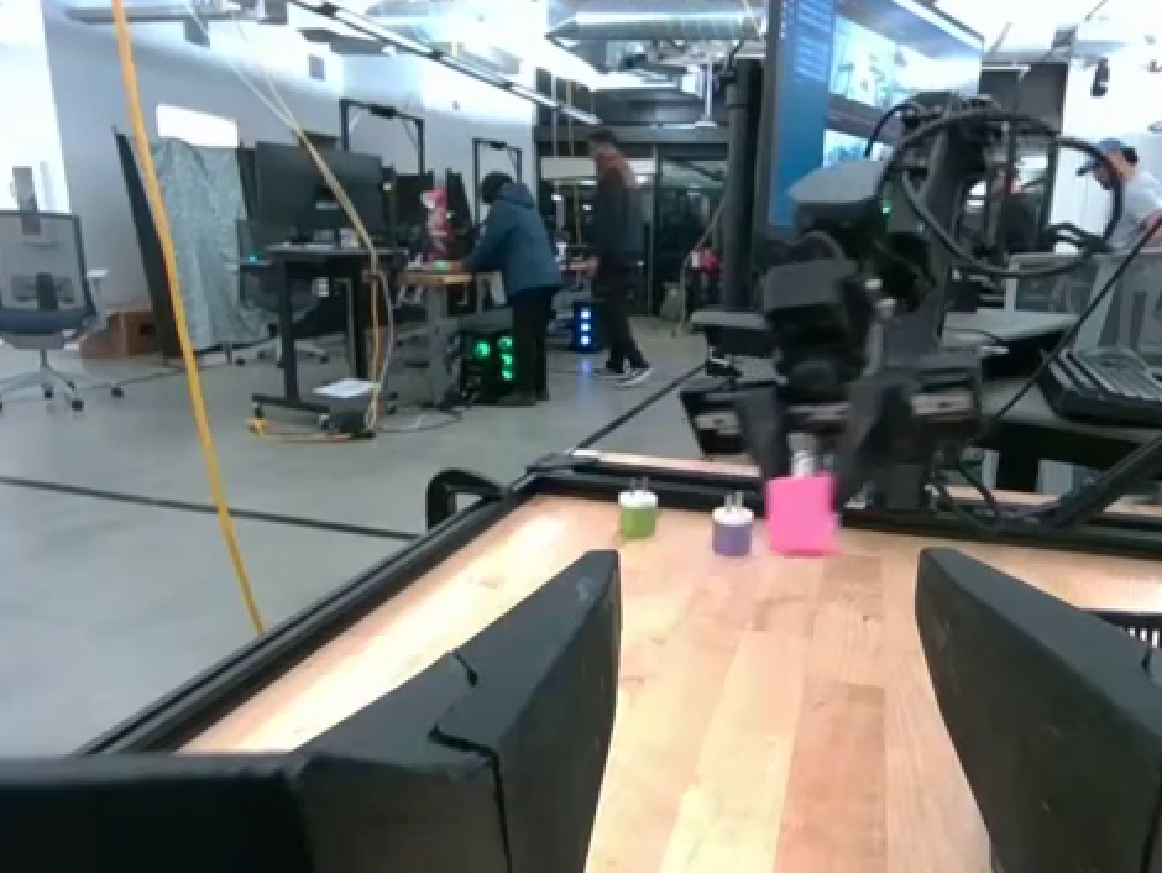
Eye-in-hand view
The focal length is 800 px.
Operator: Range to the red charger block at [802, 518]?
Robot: 0.424 m.
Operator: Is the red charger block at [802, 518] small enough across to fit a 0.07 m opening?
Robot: Yes.
